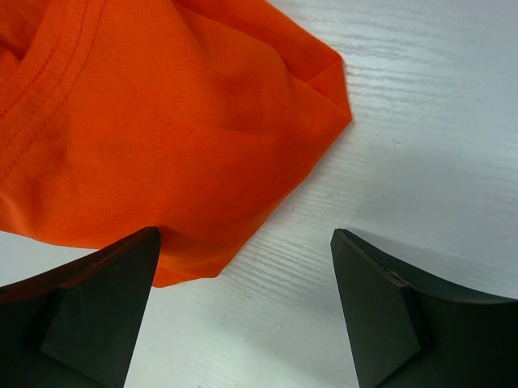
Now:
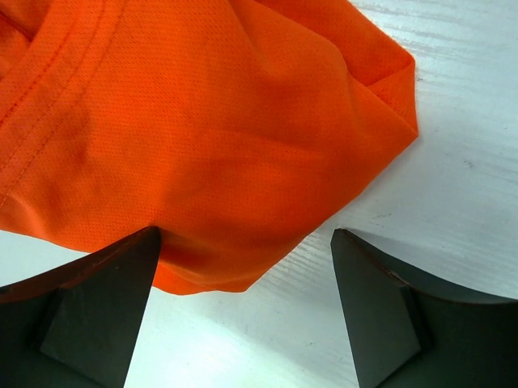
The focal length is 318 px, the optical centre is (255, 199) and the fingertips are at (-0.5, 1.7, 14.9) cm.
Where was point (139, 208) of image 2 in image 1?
[113, 203]
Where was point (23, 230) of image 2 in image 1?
[6, 227]
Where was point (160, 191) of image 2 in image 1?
[132, 186]
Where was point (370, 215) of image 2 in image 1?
[321, 195]
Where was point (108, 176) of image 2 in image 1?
[85, 174]
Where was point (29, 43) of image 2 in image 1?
[19, 60]
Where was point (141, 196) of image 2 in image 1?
[115, 192]
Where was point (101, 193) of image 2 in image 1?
[78, 191]
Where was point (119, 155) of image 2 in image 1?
[95, 154]
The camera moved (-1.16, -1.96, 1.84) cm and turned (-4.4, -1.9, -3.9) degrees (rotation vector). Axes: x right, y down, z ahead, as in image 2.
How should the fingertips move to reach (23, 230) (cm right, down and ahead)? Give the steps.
Match in image 1: (6, 227)
Lens distortion: small
With the camera's turn undone = (6, 227) rotated by (4.4, 1.9, 3.9) degrees = (23, 186)
Shift in y = 186 - 230 = -44 px
Pixels from centre = 186 - 199 = -13 px
Depth = (focal length × move down - pixels from centre × move ahead) / shift = (318 × (-1.96) - (-13) × 1.84) / (-44) = (-623.28 - (-23.92)) / (-44) = -599.36 / (-44) = 13.6 cm
Right of the camera ≈ -10.1 cm
Down from the camera ≈ 1.4 cm
Offset = (right, down, depth) - fingertips = (-10.1, 1.4, 13.6) - (-0.5, 1.7, 14.9) = (-9.6, -0.3, -1.3) cm
If I closed now, would that point be between the fingertips? no
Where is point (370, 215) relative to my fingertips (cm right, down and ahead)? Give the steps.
Match in image 1: (321, 195)
Lens distortion: small
With the camera's turn undone = (321, 195) rotated by (4.4, 1.9, 3.9) degrees = (333, 175)
Shift in y = 175 - 215 = -40 px
Pixels from centre = 175 - 199 = -24 px
Depth = (focal length × move down - pixels from centre × move ahead) / shift = (318 × (-1.96) - (-24) × 1.84) / (-40) = (-623.28 - (-44.16)) / (-40) = -579.12 / (-40) = 14.5 cm
Right of the camera = (x - centre x) × depth / focal length = (370 - 255) × 14.5 / 318 = 5.2 cm
Down from the camera = (y - centre y) × depth / focal length = (215 - 199) × 14.5 / 318 = 0.7 cm
Offset = (right, down, depth) - fingertips = (5.2, 0.7, 14.5) - (-0.5, 1.7, 14.9) = (5.7, -1.0, -0.4) cm
If I closed now, would that point be between the fingertips? no
